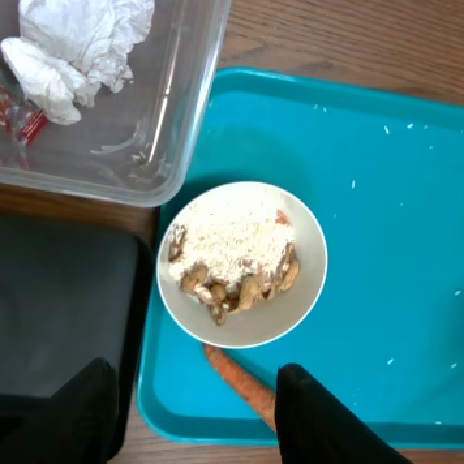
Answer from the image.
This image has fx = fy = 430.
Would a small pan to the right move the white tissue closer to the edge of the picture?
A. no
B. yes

B

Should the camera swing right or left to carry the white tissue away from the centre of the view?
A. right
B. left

A

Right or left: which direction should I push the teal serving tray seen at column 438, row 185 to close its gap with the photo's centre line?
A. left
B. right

A

